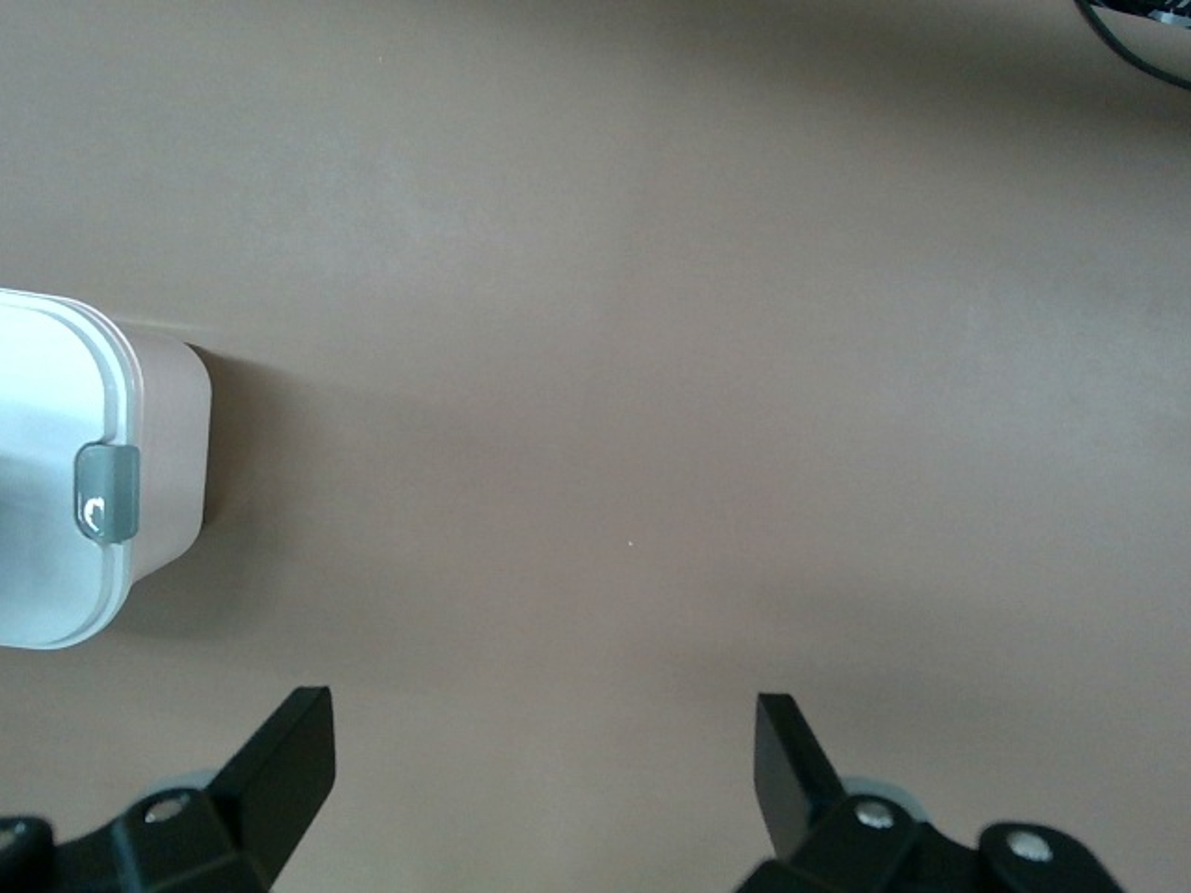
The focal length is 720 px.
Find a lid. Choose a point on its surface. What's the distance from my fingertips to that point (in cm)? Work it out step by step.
Where the fingertips would meet: at (552, 711), depth ~ 16.4 cm
Lid: at (67, 363), depth ~ 46.2 cm
Ahead = object depth - fingertip depth = 46.2 - 16.4 = 29.8 cm
Right of the fingertips ~ -33.4 cm
Down from the fingertips ~ -11.5 cm
Straight-line distance = sqrt(ahead**2 + right**2 + down**2) = sqrt(29.8**2 + (-33.4)**2 + (-11.5)**2) = 46.2 cm
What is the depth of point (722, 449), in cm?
60.6
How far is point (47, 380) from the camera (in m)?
0.463
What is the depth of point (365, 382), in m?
0.609
